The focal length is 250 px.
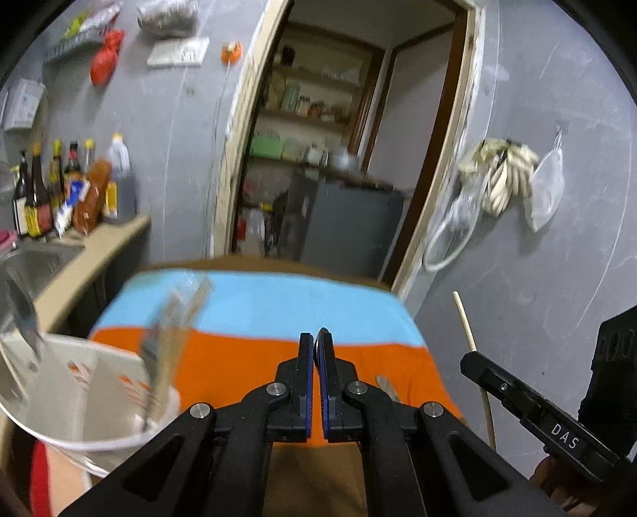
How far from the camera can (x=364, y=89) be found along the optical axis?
4.970ft

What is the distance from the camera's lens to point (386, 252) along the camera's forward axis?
52.31 inches

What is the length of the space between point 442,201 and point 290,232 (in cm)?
88.3

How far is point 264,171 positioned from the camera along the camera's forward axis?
1799mm

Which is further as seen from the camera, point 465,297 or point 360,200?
point 360,200

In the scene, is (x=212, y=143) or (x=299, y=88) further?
(x=299, y=88)

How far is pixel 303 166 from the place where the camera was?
1.748 meters

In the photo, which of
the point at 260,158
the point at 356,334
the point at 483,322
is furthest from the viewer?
the point at 260,158

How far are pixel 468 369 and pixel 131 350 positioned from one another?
345 mm

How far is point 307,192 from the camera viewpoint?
1154 millimetres

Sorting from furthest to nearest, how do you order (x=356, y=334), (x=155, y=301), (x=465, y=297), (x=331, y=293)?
(x=465, y=297)
(x=331, y=293)
(x=356, y=334)
(x=155, y=301)

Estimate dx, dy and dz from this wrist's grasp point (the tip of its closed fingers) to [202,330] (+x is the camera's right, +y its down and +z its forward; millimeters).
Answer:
(-149, 36, 165)

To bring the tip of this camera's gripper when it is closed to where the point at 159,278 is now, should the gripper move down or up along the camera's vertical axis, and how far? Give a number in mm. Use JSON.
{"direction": "up", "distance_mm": 32}

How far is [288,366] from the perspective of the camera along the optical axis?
8.9 cm

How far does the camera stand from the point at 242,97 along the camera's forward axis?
1.671 ft

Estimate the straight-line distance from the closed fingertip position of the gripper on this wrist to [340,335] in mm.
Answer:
250

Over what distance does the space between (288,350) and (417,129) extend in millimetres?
1349

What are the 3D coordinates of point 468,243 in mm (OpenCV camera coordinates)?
(563, -124, 766)

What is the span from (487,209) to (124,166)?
1071mm

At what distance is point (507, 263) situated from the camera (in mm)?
600

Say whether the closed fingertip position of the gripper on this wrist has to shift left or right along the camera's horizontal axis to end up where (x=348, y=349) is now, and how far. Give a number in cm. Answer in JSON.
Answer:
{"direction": "right", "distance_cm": 4.9}

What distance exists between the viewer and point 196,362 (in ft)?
0.835

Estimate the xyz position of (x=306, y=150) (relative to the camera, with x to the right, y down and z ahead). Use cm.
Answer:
(-6.5, -98.5, 172.7)

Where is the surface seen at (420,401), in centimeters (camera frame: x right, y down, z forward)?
(14.8, 17.5, 29.1)

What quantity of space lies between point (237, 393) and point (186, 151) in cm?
61.9

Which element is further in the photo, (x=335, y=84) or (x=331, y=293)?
(x=335, y=84)

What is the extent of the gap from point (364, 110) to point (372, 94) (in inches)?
6.41
